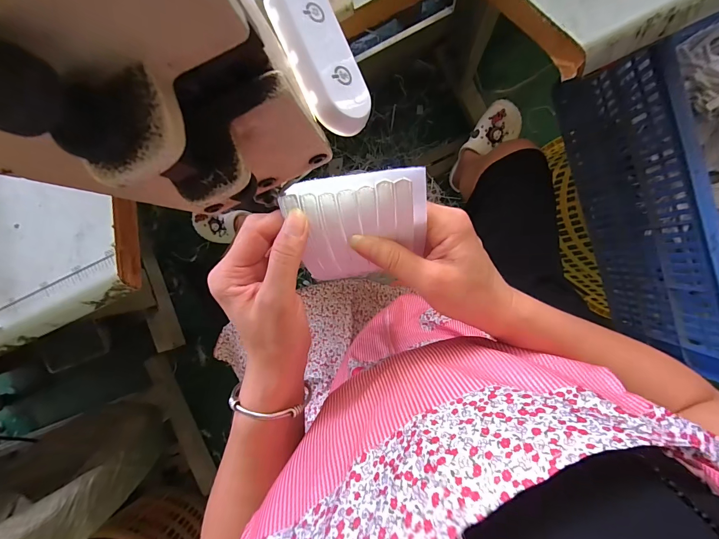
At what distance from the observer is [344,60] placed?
172 mm

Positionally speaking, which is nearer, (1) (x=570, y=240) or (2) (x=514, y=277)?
(2) (x=514, y=277)

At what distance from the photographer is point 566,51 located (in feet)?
1.177

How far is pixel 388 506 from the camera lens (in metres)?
0.173

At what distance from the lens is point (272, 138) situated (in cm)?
12.6

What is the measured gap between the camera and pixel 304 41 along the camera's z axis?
0.531 ft

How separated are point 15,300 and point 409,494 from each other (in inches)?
20.58

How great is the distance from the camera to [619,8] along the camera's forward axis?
0.334 meters

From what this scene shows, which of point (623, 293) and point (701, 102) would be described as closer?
point (701, 102)

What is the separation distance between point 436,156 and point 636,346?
84.8cm

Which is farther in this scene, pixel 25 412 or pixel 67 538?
pixel 25 412

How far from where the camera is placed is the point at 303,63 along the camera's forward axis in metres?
0.163

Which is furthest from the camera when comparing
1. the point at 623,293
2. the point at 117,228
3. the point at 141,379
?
the point at 141,379

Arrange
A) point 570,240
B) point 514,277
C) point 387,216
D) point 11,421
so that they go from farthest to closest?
point 11,421 > point 570,240 > point 514,277 > point 387,216

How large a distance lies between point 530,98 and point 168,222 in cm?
121.0

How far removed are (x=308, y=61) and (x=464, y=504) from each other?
0.216m

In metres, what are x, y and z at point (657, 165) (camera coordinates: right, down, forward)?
(0.457, -0.159, 0.525)

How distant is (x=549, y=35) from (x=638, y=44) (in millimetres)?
91

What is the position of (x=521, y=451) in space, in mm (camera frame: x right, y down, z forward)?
(77, 86, 162)

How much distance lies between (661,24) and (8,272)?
78.6cm

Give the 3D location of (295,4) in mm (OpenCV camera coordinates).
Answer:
(-30, -124, 160)

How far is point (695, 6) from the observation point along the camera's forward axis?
0.341 meters

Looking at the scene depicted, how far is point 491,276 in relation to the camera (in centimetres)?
26.6
